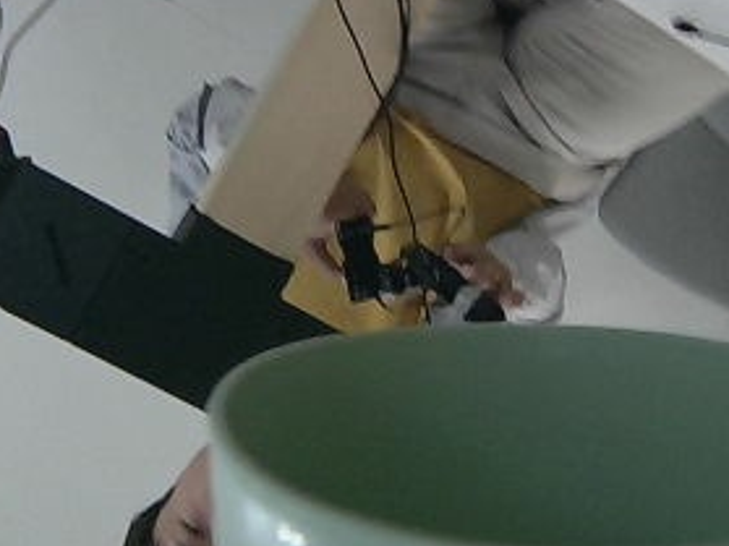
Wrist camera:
The estimated depth of point [236, 244] from the camera is 108.6 centimetres.
Looking through the camera, point [523, 380] is about 17.9 centimetres away.
Point [544, 461] and point [356, 348] sit about 3.2 centimetres from each other.
Point [236, 244] lies at a distance from point [398, 6] of about 25.5 centimetres.
From the camera's viewpoint, the farther of point [544, 461] and point [340, 1] is point [340, 1].
